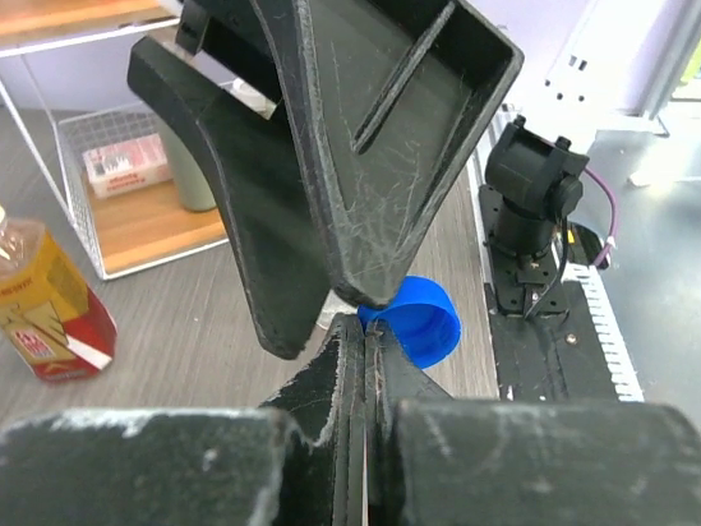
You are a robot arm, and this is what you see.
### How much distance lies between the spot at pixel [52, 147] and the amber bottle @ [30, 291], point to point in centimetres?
42.0 centimeters

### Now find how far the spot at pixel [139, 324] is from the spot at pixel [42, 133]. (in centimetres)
41.2 centimeters

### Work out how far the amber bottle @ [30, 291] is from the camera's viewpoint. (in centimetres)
37.0 centimeters

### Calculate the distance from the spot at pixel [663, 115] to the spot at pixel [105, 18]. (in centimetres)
76.1 centimeters

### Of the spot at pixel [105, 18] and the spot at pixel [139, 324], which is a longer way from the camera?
the spot at pixel [139, 324]

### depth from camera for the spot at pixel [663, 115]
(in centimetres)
74.7 centimeters

